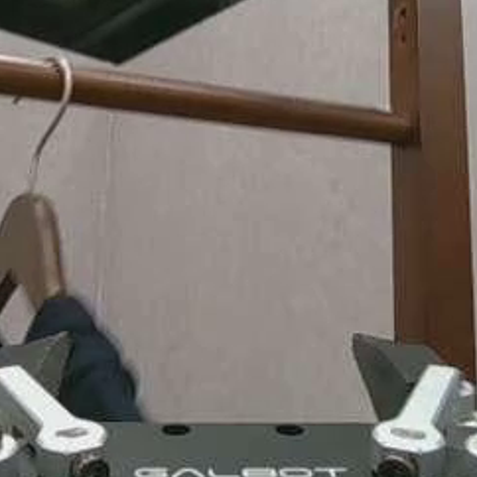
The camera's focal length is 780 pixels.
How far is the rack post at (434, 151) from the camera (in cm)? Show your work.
Physical size ≈ 4.7 cm
Edge pixels: (394, 153), (469, 150)
Apparent size = √((469 − 394)² + (153 − 150)²) = 75 px
Distance from the camera = focal length × physical size / apparent size = 780 × 4.7 / 75 = 48.9 cm
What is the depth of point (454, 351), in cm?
46.5
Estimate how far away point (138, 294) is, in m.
2.235
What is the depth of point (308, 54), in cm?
178.9
